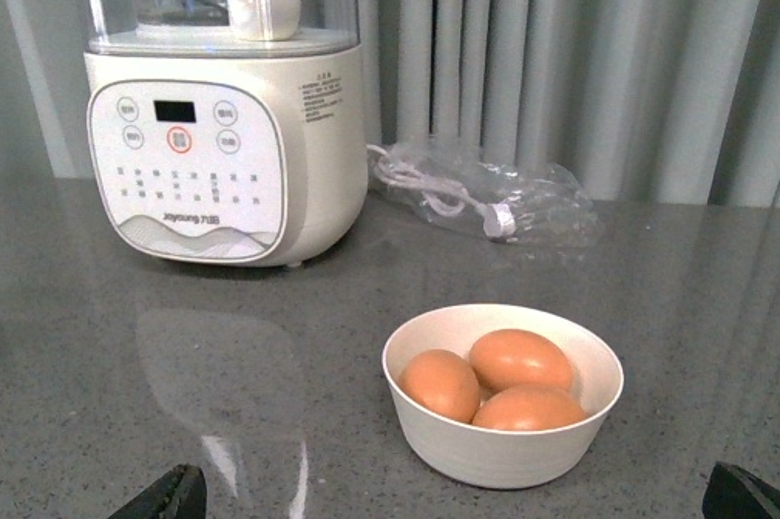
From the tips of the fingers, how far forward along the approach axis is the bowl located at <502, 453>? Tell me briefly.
13.4 centimetres ahead.

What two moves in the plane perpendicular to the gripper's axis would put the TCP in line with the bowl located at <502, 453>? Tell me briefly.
Move 3.9 centimetres to the right and 10.7 centimetres down.

